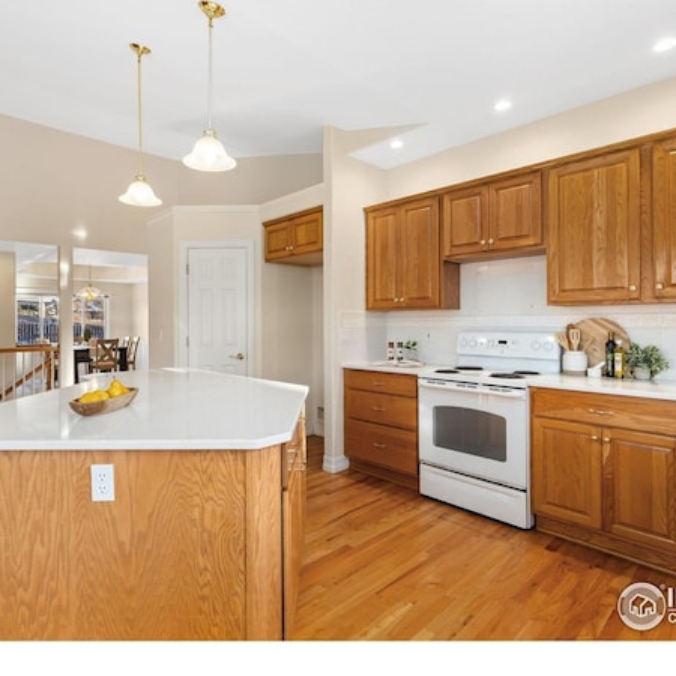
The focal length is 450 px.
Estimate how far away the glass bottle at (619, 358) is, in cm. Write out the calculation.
Opposite edges: (618, 338), (619, 378)
Real span ≈ 24.1 cm
Span in pixels = √((619 - 618)² + (378 - 338)²) = 40 px
Depth = focal length · real span / span in pixels = 450 · 24.1 / 40 = 271.1 cm
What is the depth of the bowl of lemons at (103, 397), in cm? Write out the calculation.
Opposite edges: (75, 413), (133, 386)
Real span ≈ 23.8 cm
Span in pixels = √((133 - 75)² + (413 - 386)²) = 64 px
Depth = focal length · real span / span in pixels = 450 · 23.8 / 64 = 167.3 cm
